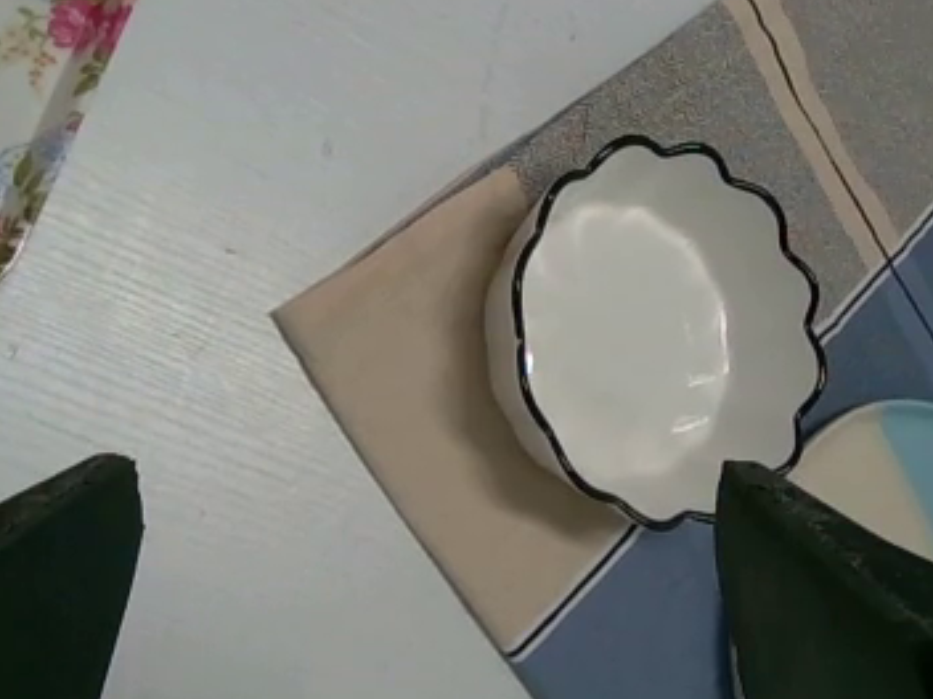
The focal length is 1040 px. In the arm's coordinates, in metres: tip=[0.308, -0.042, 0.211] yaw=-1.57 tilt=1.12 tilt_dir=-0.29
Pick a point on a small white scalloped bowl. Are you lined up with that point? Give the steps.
Small white scalloped bowl: pixel (653, 353)
Going straight down, the gripper lands at: (119, 504)
Offset right in the image ≈ 0.197 m
Offset up in the image ≈ 0.061 m
Image right, in the arm's axes = (cos(yaw), sin(yaw)) = (cos(-1.57), sin(-1.57)) = (0.001, -1.000)
Image up, in the arm's axes = (-sin(yaw), cos(yaw)) = (1.000, 0.001)
Move = offset right × image right + offset up × image up = 0.197 × (0.001, -1.000) + 0.061 × (1.000, 0.001) = (0.061, -0.197) m
New position = tip + move = (0.308, -0.042) + (0.061, -0.197) = (0.369, -0.239) m
Distance to move = √(0.061² + (-0.197)²) = 0.206 m
Lined up (within 0.02 m)? 0.206 ≥ 0.02, so no
